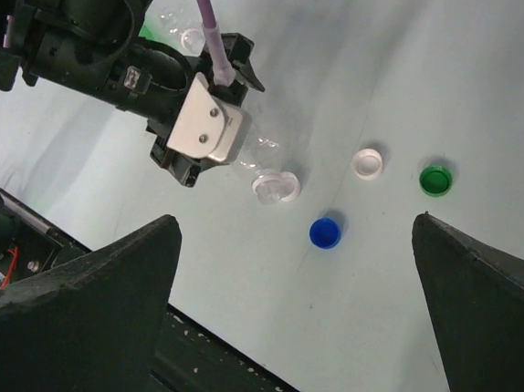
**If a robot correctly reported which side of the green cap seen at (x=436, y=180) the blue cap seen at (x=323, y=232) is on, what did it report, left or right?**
left

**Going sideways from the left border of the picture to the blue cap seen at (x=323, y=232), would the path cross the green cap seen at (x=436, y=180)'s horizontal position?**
no

